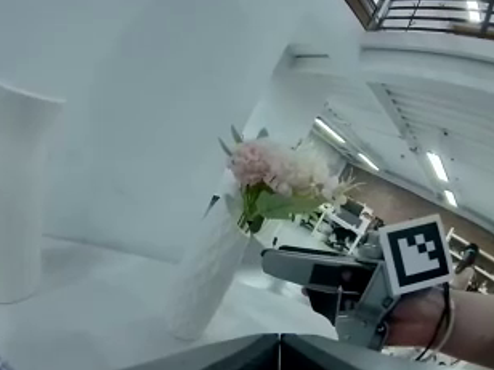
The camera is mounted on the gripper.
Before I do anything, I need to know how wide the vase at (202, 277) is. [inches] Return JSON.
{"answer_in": 2.8}

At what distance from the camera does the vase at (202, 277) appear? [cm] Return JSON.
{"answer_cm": 28.4}

